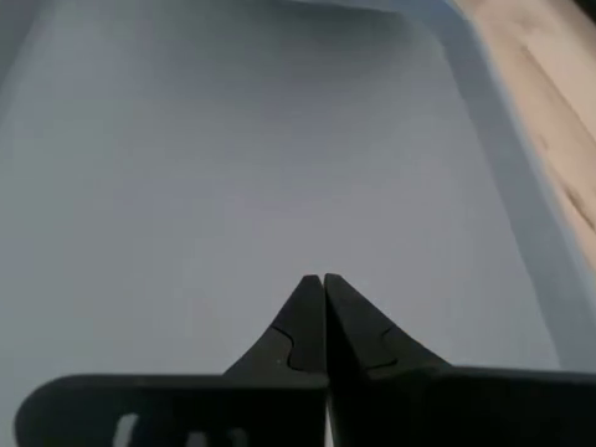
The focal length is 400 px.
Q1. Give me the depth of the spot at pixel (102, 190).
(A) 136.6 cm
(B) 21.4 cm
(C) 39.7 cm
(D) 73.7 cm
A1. (B) 21.4 cm

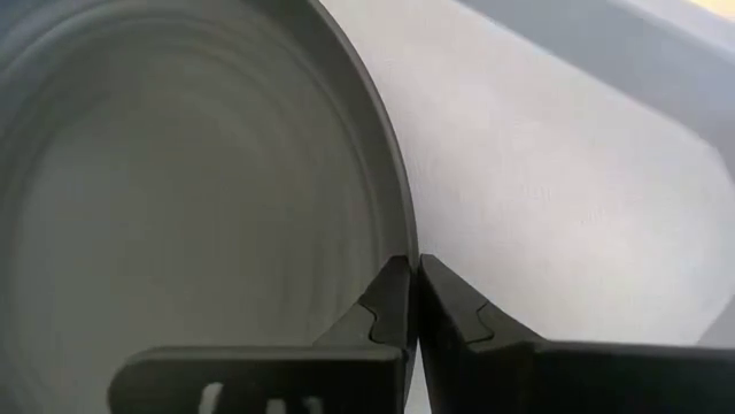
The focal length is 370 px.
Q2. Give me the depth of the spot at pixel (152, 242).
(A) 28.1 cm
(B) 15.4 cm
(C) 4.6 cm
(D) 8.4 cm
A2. (B) 15.4 cm

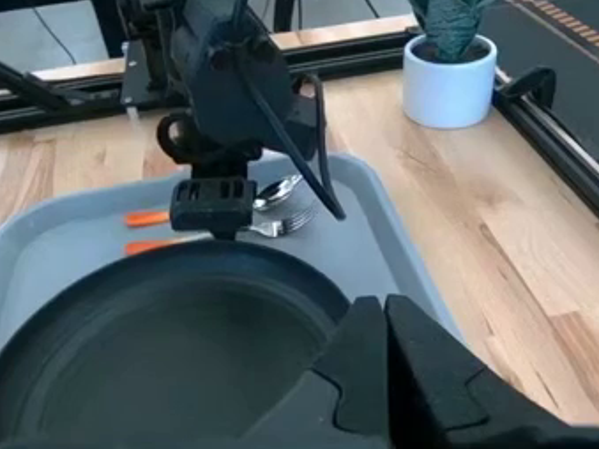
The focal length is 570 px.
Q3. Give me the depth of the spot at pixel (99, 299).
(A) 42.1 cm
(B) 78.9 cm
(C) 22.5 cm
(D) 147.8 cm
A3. (A) 42.1 cm

